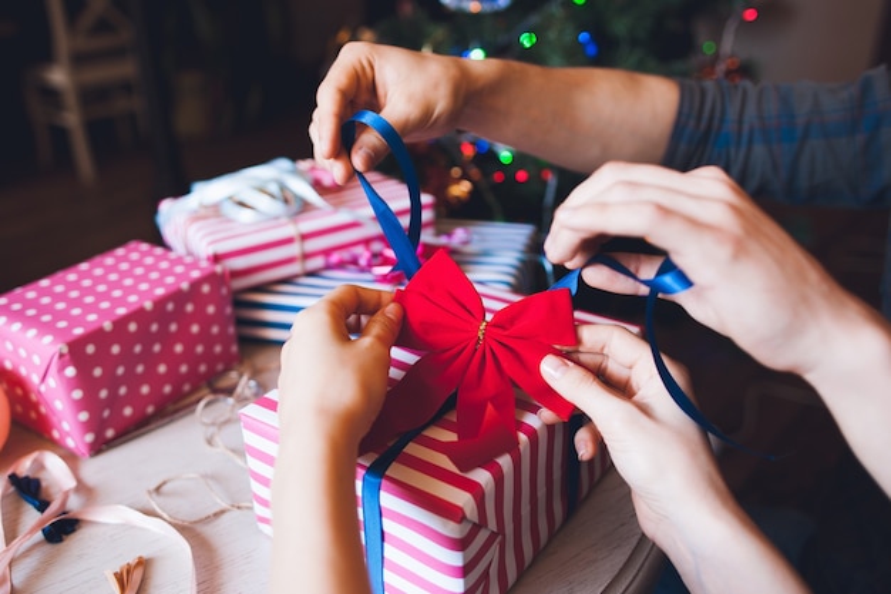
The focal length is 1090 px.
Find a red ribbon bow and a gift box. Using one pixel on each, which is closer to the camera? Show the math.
Red ribbon bow: at (473, 361), depth ≈ 71.4 cm
Gift box: at (461, 242), depth ≈ 100.9 cm
Comparison: 71.4 < 100.9
Answer: red ribbon bow
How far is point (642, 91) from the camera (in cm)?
93.8
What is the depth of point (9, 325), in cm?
79.0
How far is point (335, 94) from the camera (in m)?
0.778
